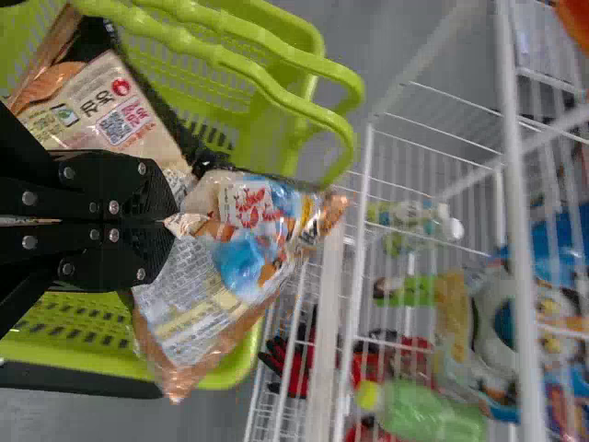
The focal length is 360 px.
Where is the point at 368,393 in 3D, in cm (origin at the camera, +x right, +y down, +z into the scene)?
(8.3, 20.7, 42.7)

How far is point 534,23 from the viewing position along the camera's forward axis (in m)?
1.855

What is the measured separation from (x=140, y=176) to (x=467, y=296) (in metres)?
0.444

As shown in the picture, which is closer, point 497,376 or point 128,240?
point 128,240

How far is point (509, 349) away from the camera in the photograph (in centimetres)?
39.6

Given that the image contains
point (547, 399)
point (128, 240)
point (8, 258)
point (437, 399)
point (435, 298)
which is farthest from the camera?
point (435, 298)

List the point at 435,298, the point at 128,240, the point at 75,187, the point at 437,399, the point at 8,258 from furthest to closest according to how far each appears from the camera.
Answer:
the point at 435,298, the point at 437,399, the point at 128,240, the point at 75,187, the point at 8,258

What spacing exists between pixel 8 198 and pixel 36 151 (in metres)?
0.016

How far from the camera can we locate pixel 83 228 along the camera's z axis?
11.0 centimetres

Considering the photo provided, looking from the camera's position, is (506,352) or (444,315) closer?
(506,352)

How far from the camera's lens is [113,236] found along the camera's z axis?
123 mm

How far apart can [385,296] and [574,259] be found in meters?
0.403

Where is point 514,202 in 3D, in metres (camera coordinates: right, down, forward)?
(0.148, -0.012, 0.247)

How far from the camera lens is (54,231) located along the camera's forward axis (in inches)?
3.93

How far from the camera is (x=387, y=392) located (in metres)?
0.428

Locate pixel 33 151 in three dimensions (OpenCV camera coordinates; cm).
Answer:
(-6.9, -1.8, 9.4)

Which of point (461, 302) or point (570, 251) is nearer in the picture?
point (570, 251)

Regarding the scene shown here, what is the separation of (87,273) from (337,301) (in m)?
0.706

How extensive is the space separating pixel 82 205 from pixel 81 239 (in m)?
0.010

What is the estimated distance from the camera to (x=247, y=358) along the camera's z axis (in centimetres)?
31.1

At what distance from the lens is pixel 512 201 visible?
0.815 feet

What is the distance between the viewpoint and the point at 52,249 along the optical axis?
0.326 ft
